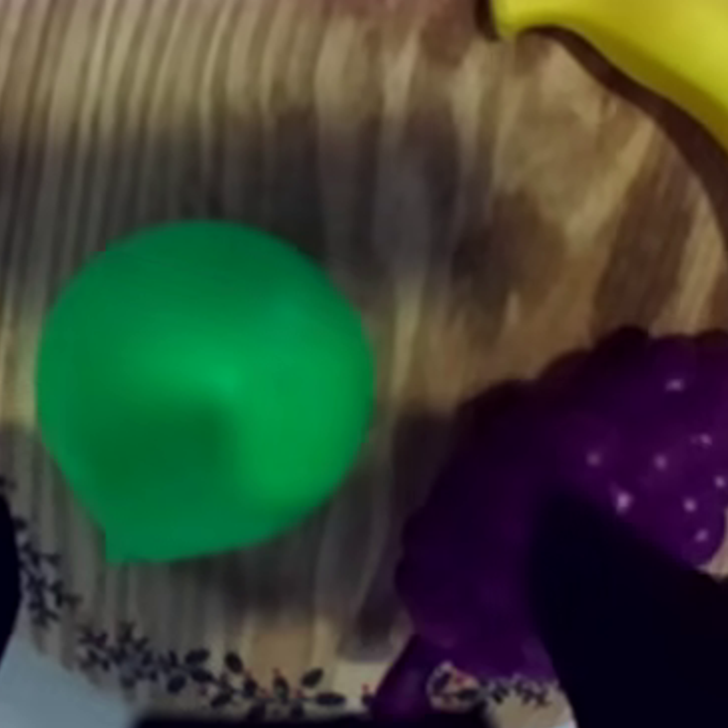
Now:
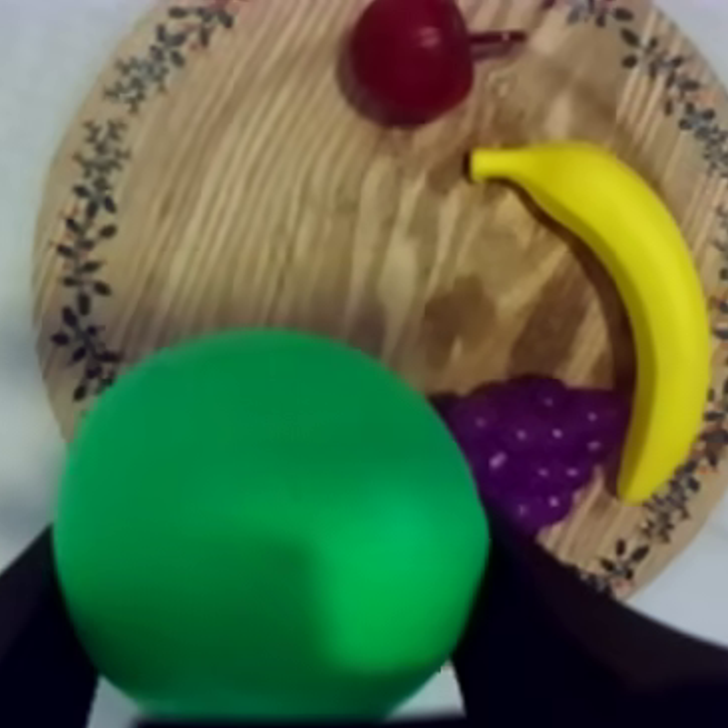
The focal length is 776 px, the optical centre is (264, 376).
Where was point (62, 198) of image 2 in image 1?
out of view
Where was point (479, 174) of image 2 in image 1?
[506, 23]
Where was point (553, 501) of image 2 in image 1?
[701, 535]
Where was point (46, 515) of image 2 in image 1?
out of view
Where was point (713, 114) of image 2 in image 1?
out of view
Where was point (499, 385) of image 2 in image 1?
[584, 356]
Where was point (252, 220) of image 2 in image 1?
[139, 171]
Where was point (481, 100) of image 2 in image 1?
out of view
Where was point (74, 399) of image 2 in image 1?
out of view
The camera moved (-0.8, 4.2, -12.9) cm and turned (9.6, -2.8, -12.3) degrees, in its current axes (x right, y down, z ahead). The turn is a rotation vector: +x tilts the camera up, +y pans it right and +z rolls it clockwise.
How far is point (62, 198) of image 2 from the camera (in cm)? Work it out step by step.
Match in image 1: out of view, so can't triangulate
Depth ≈ 31.1 cm
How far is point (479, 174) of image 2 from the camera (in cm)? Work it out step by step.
Match in image 1: (506, 23)
Lens distortion: too large to triangulate
Depth ≈ 29.6 cm
